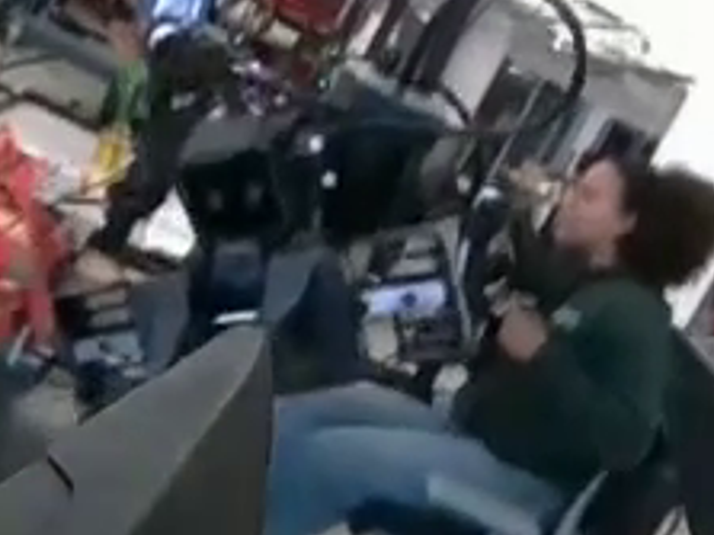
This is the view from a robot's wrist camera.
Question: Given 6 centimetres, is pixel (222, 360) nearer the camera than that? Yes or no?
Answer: No

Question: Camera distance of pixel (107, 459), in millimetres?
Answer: 76 millimetres

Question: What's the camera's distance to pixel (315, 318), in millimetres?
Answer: 427 millimetres

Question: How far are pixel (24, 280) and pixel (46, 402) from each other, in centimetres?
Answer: 239.8 centimetres

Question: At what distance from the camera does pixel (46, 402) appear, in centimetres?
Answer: 274.3 centimetres

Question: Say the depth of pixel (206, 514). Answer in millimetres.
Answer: 79 millimetres

